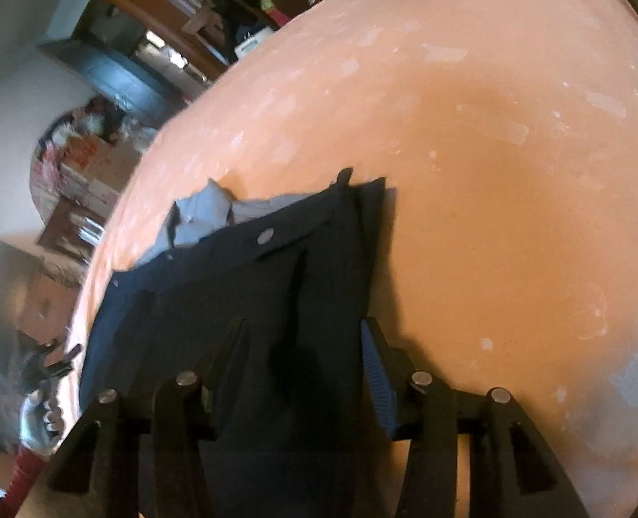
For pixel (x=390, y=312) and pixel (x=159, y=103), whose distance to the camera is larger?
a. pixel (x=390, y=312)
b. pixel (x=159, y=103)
b. pixel (x=159, y=103)
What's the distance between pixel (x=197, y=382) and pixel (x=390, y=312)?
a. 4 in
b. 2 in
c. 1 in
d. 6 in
a. 4 in
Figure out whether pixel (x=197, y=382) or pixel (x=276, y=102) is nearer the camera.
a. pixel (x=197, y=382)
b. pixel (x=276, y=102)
a. pixel (x=197, y=382)
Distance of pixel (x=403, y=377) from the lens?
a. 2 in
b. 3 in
b. 3 in
